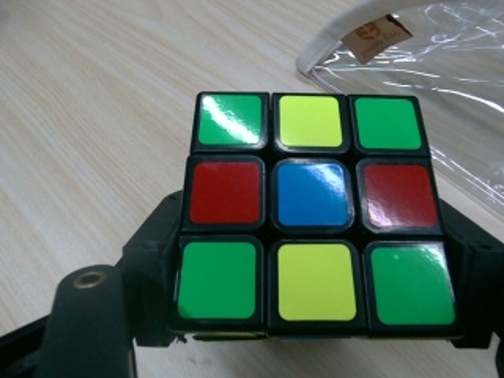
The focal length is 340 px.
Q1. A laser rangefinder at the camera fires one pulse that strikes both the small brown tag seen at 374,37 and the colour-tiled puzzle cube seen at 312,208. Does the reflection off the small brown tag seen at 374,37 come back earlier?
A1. no

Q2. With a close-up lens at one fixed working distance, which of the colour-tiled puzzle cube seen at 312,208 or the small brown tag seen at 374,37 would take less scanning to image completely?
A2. the small brown tag

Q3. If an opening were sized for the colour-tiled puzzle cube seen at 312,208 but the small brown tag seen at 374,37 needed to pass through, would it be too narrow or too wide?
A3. too wide

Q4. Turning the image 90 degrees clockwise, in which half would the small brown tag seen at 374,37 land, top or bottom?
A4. bottom

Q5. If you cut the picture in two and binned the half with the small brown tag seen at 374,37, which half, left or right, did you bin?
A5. right

